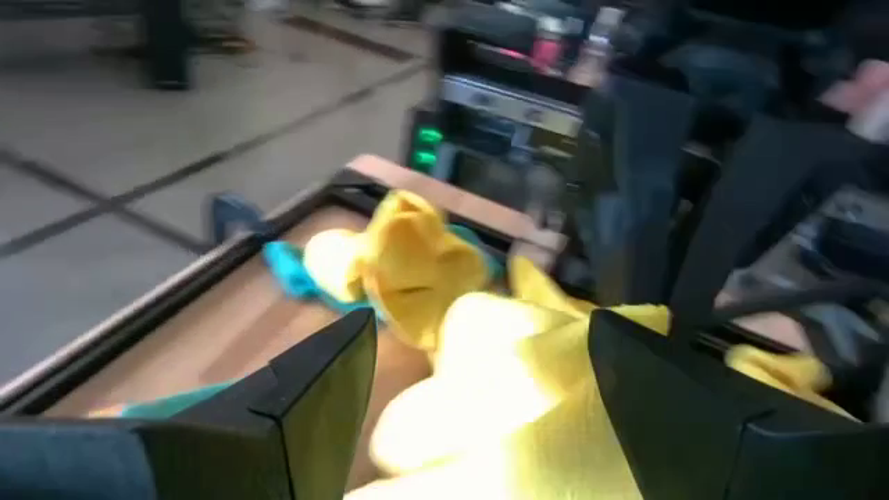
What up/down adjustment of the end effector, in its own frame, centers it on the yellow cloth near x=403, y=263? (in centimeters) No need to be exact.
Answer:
12 centimeters down
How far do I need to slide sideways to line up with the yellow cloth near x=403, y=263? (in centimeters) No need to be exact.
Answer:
6 centimeters left
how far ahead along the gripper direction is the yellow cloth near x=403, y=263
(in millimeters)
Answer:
370 millimeters
